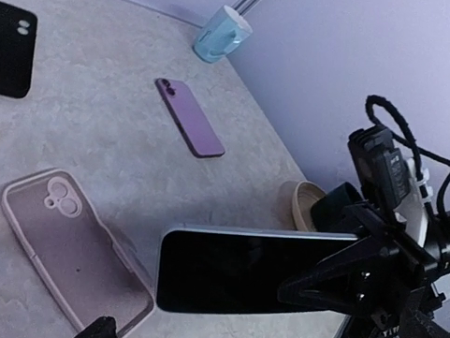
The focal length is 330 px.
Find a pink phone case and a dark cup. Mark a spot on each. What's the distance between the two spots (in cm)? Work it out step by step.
Pink phone case: at (94, 279), depth ~ 24.2 cm
Dark cup: at (325, 212), depth ~ 59.1 cm
Offset in the image plane ~ 26.1 cm
Depth offset = 59.1 - 24.2 = 34.9 cm
Total distance = sqrt(offset in the image plane**2 + depth offset**2) = sqrt(26.1**2 + 34.9**2) = 43.6 cm
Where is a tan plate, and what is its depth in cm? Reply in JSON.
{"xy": [306, 195], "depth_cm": 63.0}
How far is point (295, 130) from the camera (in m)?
0.803
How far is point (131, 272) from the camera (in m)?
0.273
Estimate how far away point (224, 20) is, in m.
0.601
